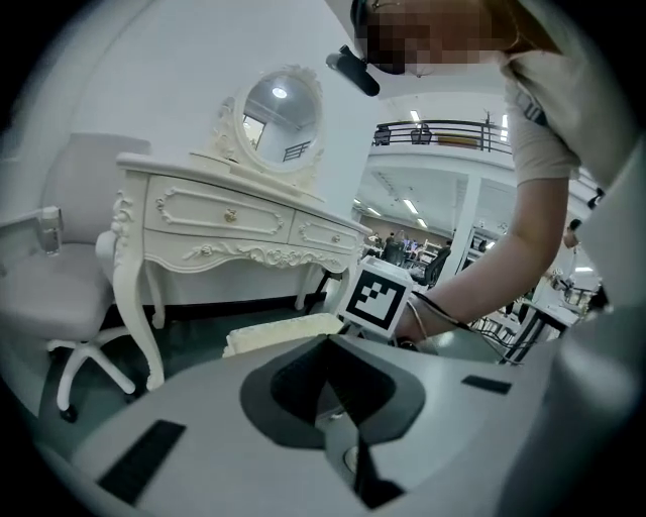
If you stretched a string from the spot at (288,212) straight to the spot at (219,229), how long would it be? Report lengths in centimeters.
Approximately 21.1 cm
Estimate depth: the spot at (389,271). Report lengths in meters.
Approximately 0.165 m
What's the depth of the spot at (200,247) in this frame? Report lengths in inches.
Approximately 12.2 in
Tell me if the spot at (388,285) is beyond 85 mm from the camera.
Yes
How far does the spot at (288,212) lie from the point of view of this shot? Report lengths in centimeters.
Approximately 46.7 cm
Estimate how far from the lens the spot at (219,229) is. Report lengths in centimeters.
Approximately 33.3 cm
